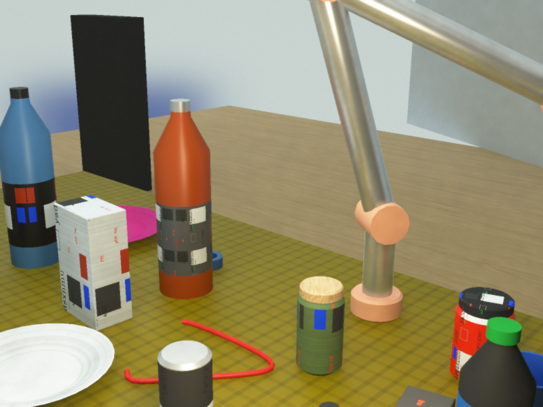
**Looking at this photo, would you say the jar seen at (x=320, y=325) is nearer to the camera than the bottle seen at (x=183, y=207)? Reply YES or NO.**
YES.

**Where along the depth axis is the point at (x=36, y=313), counting from the camera in mm?**
1014 mm.

**Are the camera and the point at (x=17, y=341) separated by more than 420 mm? Reply YES or NO.**
YES.

**What's the z-distance of the point at (x=195, y=233) from the camera in mm?**
1035 mm.

**Which is further into the scene, the point at (x=332, y=36) or the point at (x=48, y=228)?**
The point at (x=48, y=228).

**I'd like the distance from the camera to the point at (x=309, y=371). (in mm)**
849 mm.

**please estimate depth for the point at (x=70, y=232)
(in mm)**
954 mm.

